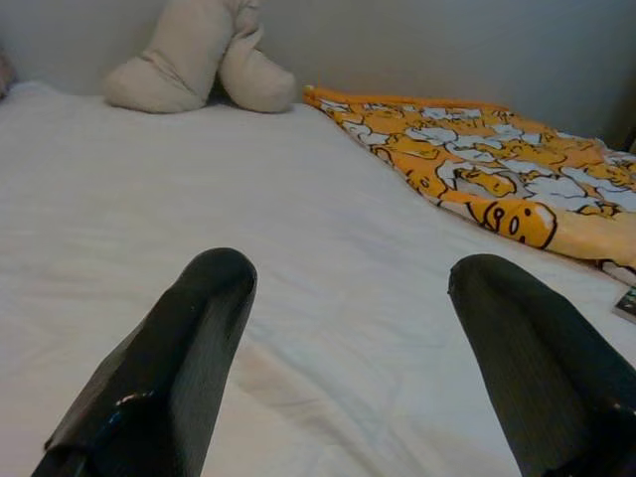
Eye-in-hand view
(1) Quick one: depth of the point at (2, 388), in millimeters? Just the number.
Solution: 292
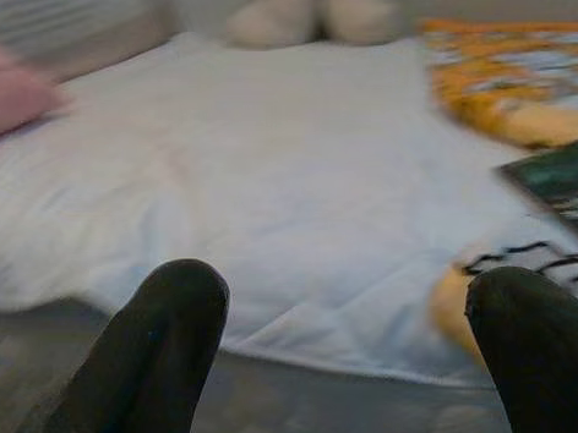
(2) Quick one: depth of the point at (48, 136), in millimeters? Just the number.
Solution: 829
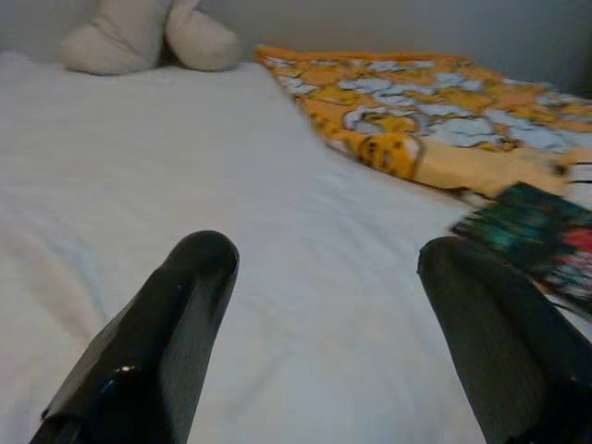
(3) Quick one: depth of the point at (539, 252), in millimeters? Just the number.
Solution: 402
